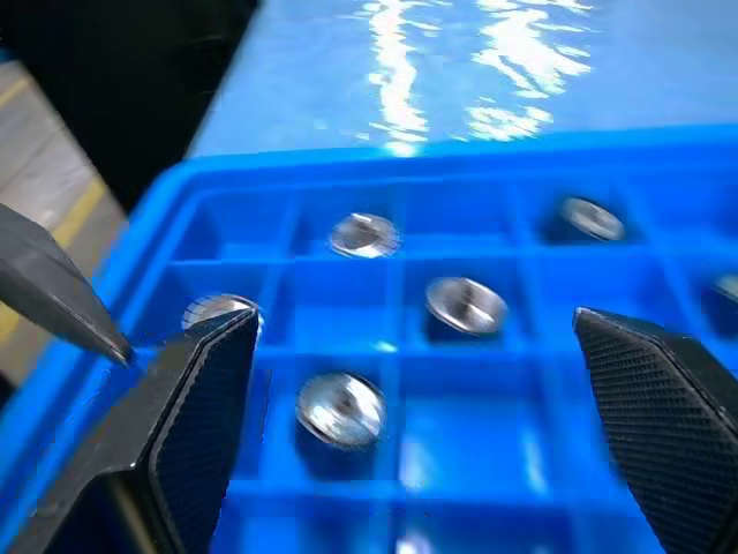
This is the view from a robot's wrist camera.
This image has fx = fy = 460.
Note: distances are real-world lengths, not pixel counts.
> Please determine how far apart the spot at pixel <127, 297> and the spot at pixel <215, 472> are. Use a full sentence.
As the crow flies, the spot at pixel <127, 297> to the spot at pixel <215, 472> is 12.5 cm.
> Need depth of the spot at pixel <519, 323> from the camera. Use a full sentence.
The spot at pixel <519, 323> appears at a camera distance of 18.0 cm.
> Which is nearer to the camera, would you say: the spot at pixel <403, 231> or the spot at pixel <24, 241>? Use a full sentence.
Of the spot at pixel <403, 231> and the spot at pixel <24, 241>, the lower depth value goes to the spot at pixel <24, 241>.
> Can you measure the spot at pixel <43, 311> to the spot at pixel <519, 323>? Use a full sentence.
The direct distance between the spot at pixel <43, 311> and the spot at pixel <519, 323> works out to 15.8 cm.
